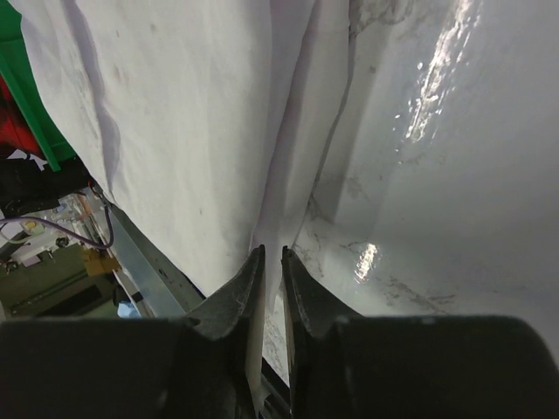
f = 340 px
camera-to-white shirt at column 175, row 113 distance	5.3 in
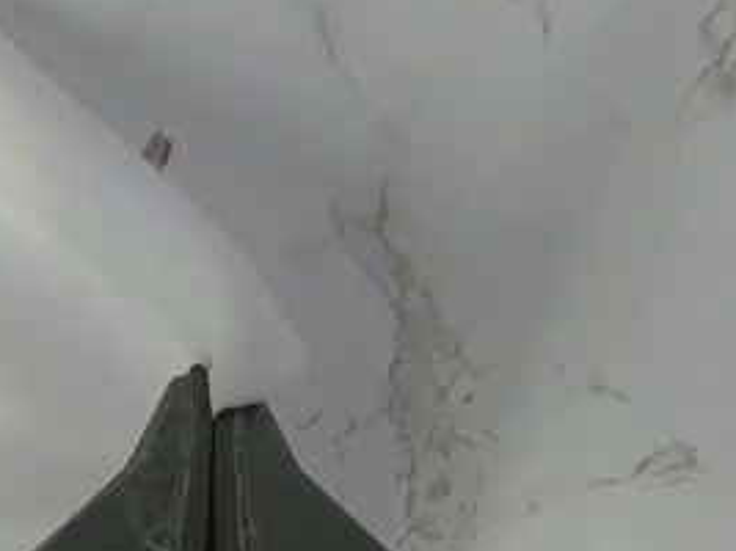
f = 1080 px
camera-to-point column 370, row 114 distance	7.8 in
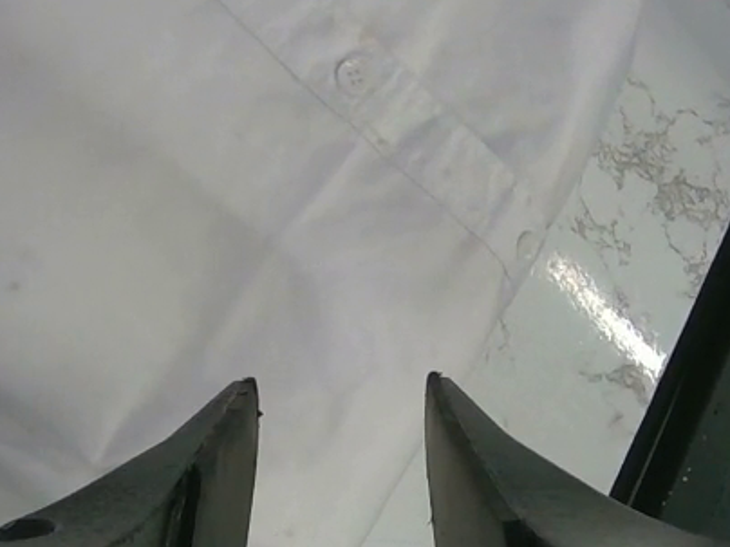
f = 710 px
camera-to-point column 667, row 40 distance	14.7 in
